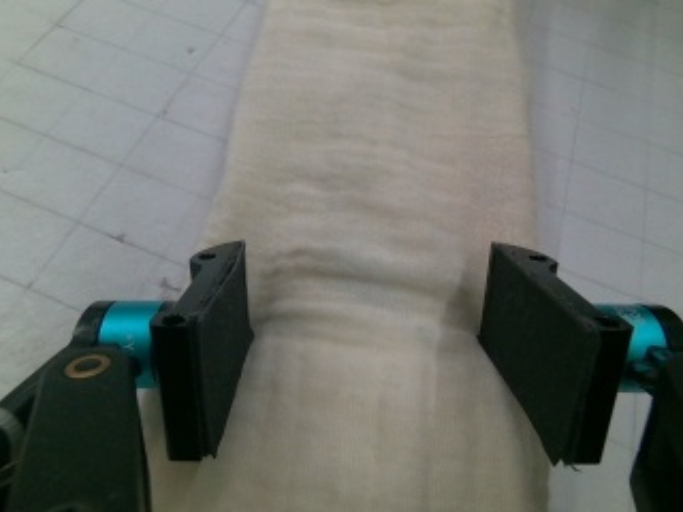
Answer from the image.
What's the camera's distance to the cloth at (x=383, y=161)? 136 millimeters
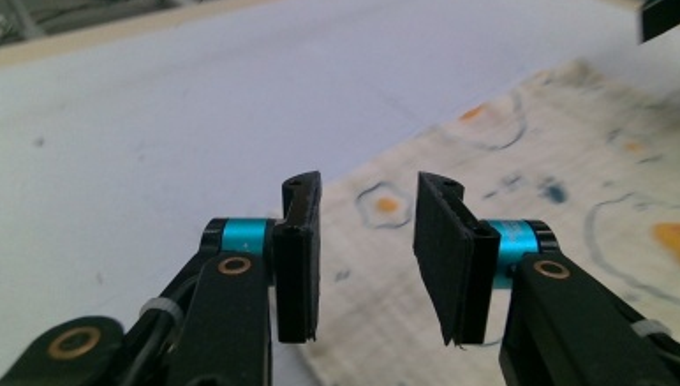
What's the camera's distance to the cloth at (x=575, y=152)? 235 millimeters
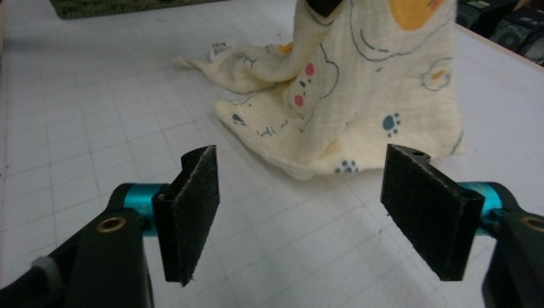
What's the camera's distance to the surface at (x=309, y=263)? 150 millimeters
